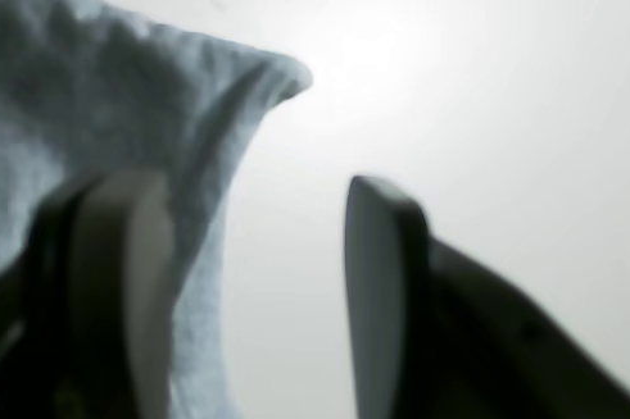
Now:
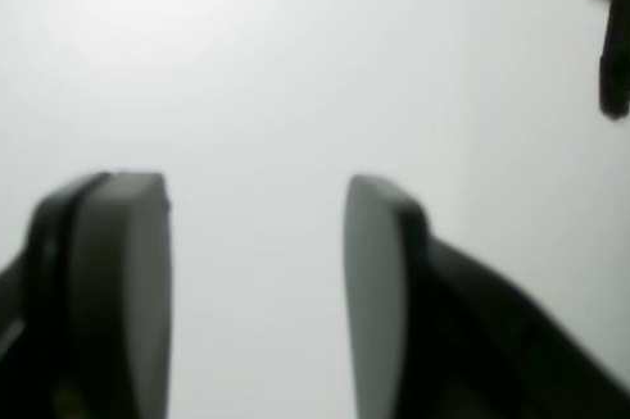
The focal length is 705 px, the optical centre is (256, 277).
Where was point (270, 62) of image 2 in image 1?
[515, 232]
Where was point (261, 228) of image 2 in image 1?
hidden
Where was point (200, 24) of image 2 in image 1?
[470, 196]
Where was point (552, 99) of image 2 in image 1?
out of view
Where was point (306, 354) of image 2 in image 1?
out of view
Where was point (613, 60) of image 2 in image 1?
out of view
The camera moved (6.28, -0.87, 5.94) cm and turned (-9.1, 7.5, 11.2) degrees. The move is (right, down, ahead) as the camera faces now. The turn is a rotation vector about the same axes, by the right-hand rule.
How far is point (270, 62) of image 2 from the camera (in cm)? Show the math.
In image 1: (515, 232)
Lens distortion: small
Corrected for the turn = (515, 232) rotated by (9.1, -7.5, -11.2) degrees = (396, 81)
Shift in x = 396 - 270 = 126 px
Pixels from centre = 396 - 256 = 140 px
Depth = (focal length * move right - pixels from centre * move ahead) / shift = (705 * 6.28 - 140 * 5.94) / 126 = (4427.4 - 831.6) / 126 = 3595.8 / 126 = 28.5 cm
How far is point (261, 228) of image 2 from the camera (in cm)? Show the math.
In image 1: hidden, so can't triangulate
Estimated depth ≈ 28.6 cm
